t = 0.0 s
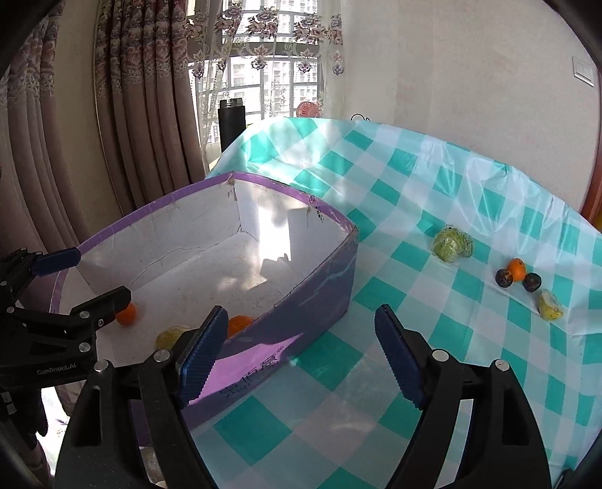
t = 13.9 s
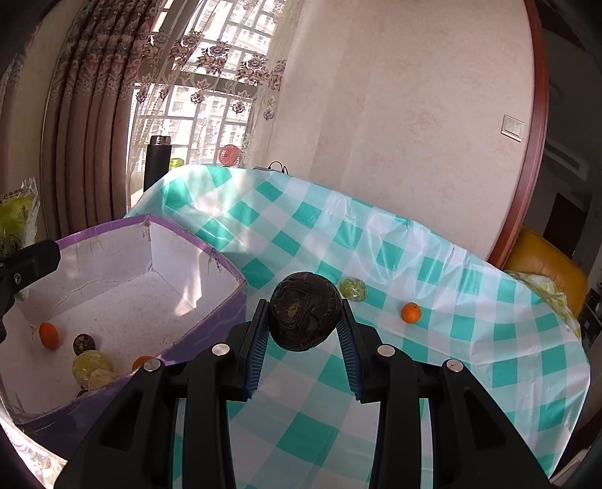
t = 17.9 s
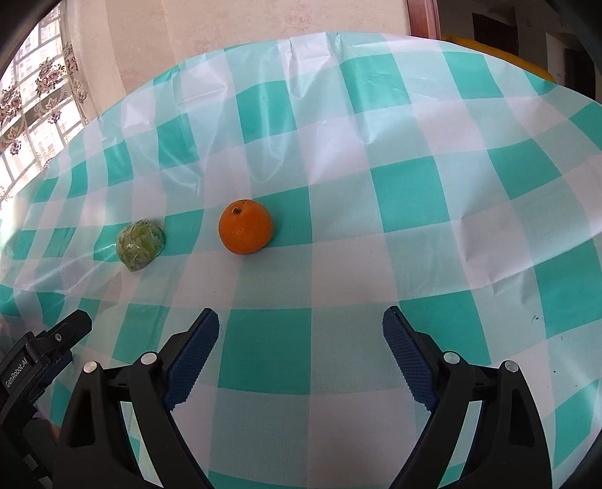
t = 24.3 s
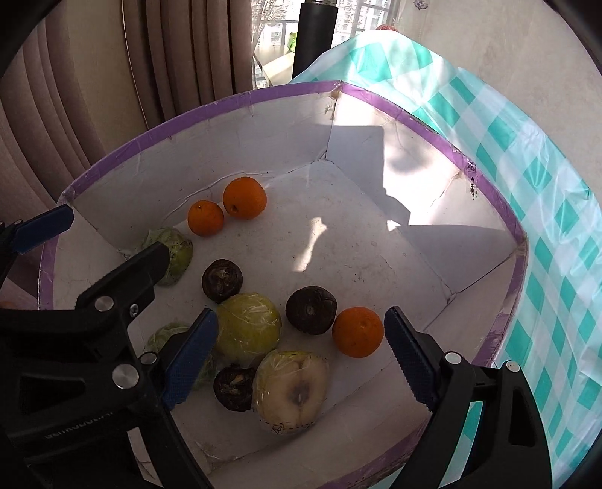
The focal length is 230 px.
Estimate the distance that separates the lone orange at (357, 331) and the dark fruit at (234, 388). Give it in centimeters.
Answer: 10.1 cm.
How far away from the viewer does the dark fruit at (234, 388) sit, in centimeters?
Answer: 14.1 cm.
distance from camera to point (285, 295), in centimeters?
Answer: 20.7 cm.
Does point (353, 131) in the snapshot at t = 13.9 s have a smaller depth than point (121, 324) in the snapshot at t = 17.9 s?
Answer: No.
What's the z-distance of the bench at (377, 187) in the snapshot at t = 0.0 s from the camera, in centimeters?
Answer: 42.5 cm.
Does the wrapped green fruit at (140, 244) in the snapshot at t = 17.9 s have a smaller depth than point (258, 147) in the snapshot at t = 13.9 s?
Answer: Yes.
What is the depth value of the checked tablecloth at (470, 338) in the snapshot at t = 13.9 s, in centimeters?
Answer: 38.2 cm.
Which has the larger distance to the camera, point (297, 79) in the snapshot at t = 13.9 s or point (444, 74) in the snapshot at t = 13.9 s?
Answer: Point (297, 79) in the snapshot at t = 13.9 s.
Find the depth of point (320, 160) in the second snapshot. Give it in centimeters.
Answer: 96.3 cm.
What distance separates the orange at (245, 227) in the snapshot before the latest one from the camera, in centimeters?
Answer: 16.8 cm.
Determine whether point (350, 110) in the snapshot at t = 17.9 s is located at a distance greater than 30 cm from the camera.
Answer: No.
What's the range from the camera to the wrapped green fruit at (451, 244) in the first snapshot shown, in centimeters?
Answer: 32.4 cm.
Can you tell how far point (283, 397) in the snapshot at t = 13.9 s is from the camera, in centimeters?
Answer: 24.6 cm.
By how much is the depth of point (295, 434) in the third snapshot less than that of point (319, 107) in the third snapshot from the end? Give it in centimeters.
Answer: 77.8 cm.
